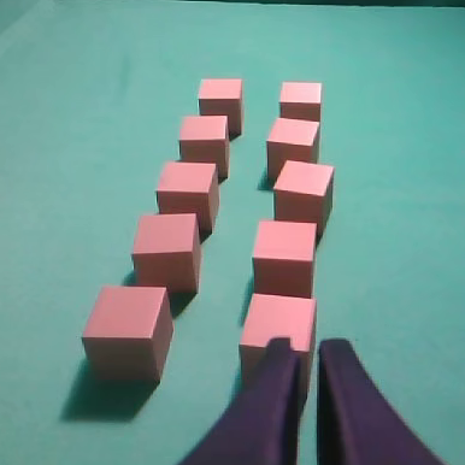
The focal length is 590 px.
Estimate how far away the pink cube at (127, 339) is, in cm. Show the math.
True size ≈ 3.9 cm
Opposite edges: (126, 380), (129, 287)
Apparent size = √((129 − 126)² + (380 − 287)²) = 93 px
Distance from the camera = focal length × true size / apparent size = 590 × 3.9 / 93 = 24.7 cm
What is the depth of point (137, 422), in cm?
24.1
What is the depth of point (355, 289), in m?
0.301
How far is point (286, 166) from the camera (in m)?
0.342
